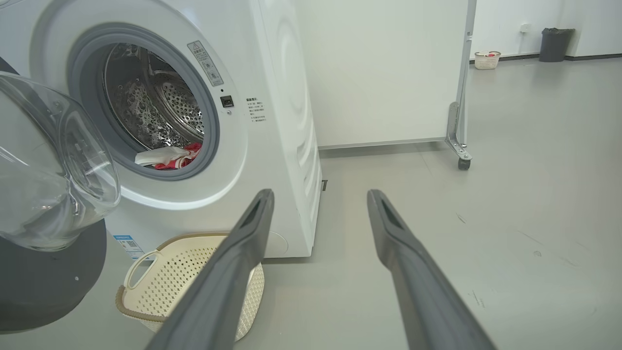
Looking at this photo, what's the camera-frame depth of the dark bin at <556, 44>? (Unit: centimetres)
215.8

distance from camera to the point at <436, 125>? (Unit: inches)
41.5

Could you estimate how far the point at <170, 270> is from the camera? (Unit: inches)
23.7

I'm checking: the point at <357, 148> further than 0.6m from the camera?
yes

